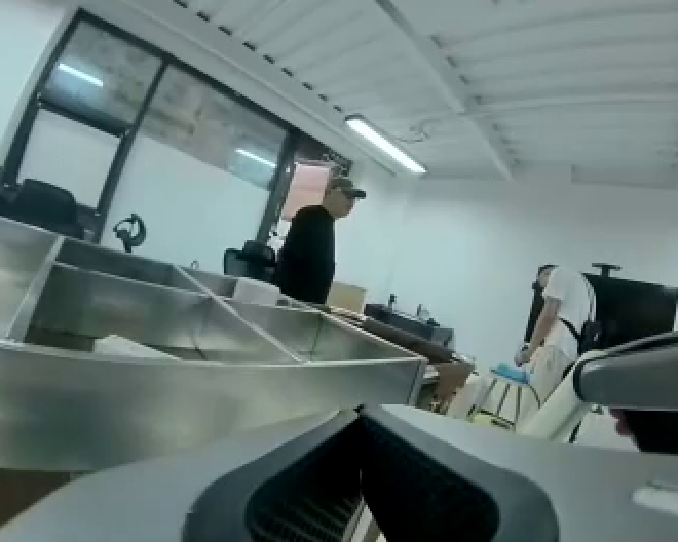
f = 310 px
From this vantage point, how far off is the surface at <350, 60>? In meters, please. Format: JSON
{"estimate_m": 2.299}

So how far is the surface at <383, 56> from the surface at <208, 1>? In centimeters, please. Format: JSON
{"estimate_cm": 151.9}

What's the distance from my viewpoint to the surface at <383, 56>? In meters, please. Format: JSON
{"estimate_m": 2.132}

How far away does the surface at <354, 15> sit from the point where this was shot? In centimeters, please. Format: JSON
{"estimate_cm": 175.5}

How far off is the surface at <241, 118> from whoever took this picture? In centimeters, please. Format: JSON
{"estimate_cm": 300.9}

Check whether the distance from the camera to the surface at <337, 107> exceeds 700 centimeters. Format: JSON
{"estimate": false}

